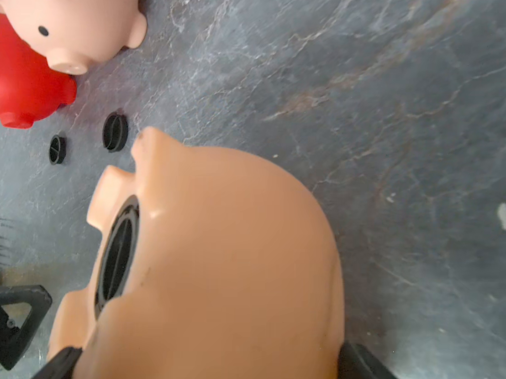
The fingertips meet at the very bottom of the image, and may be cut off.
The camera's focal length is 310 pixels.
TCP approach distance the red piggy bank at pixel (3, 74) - 25.4cm
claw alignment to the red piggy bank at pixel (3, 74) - left by 21.3cm, up by 4.5cm
